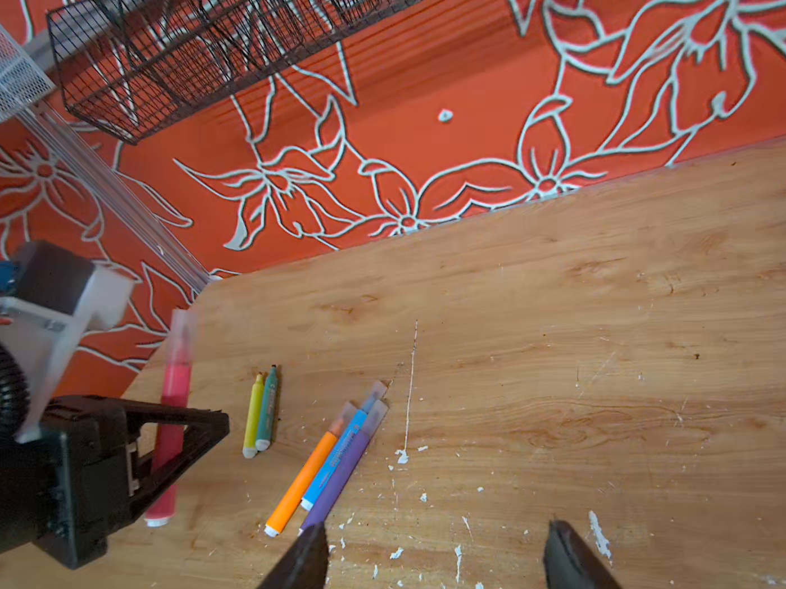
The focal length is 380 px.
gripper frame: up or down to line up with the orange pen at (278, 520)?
down
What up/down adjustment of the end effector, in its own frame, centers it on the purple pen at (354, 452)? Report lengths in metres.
0.181 m down
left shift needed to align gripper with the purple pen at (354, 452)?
yes
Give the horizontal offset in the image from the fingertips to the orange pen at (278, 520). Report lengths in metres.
0.143 m to the left
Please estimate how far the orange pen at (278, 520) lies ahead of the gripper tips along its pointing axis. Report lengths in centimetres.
17.5 cm
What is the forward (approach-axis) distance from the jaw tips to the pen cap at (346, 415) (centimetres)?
26.1 cm
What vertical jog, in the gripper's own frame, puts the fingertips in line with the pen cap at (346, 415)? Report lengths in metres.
0.175 m down
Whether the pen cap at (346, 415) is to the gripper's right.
no
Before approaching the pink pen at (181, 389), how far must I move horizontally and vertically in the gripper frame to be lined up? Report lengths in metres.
0.175 m to the left / 0.068 m down
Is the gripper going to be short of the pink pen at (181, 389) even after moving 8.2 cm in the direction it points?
yes
